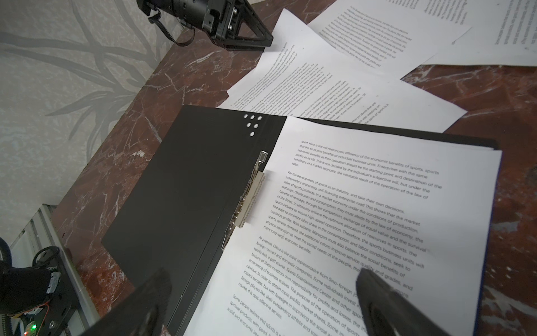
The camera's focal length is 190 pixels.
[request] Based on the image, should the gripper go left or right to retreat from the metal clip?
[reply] Right
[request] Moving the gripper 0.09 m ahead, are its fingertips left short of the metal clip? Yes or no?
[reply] Yes
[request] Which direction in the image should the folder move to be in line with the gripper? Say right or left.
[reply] Right
